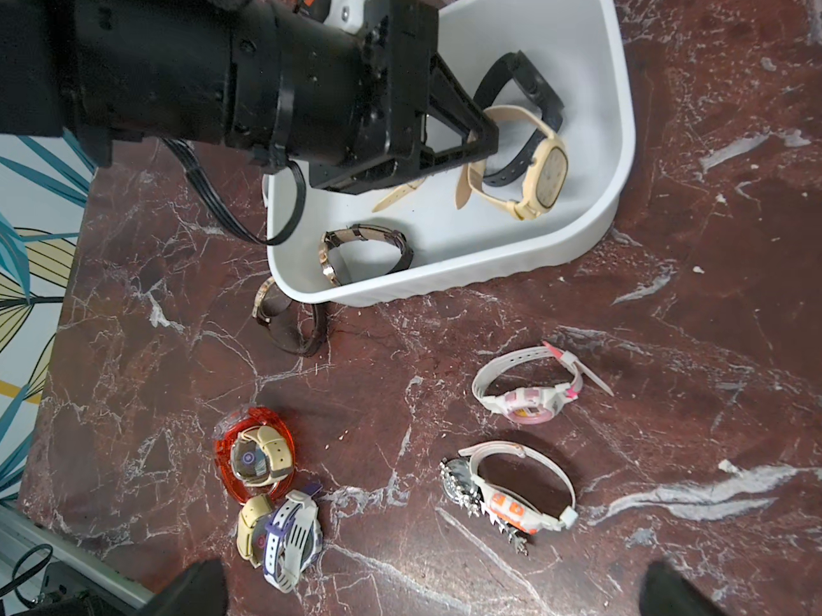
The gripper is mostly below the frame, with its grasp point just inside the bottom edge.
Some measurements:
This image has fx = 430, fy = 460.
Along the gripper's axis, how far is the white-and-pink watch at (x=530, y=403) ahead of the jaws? 0.141 m
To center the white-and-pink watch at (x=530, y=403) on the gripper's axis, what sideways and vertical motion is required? right 0.059 m and down 0.053 m
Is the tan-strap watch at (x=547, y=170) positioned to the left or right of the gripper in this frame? right
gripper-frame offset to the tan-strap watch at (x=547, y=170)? right 0.068 m, up 0.058 m and forward 0.197 m
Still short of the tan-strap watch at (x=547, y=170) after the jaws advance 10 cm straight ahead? yes
